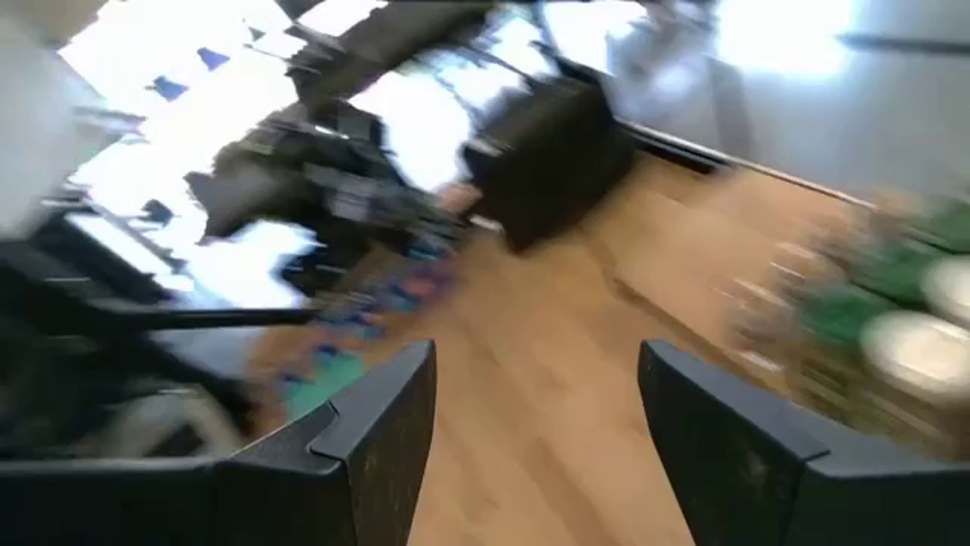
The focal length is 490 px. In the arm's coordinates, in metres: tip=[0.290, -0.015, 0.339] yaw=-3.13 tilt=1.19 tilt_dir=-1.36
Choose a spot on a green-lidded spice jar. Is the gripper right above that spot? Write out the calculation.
Green-lidded spice jar: at (914, 396)
Going straight down, the gripper lands: below the picture
Error right in the picture ~ 0.132 m
Error up in the picture ~ 0.076 m
Picture right, in the arm's axes = (cos(yaw), sin(yaw)) = (cos(-3.13), sin(-3.13)) = (-1.000, -0.012)
Picture up, in the arm's axes = (-sin(yaw), cos(yaw)) = (0.012, -1.000)
Move = error right * picture right + error up * picture up = 0.132 * (-1.000, -0.012) + 0.076 * (0.012, -1.000) = (-0.131, -0.078) m
Target = tip + move = (0.290, -0.015) + (-0.131, -0.078) = (0.159, -0.093) m
Length of the move = sqrt((-0.131)**2 + (-0.078)**2) = 0.152 m
Lined up (within 0.02 m)? 0.152 >= 0.02, so no
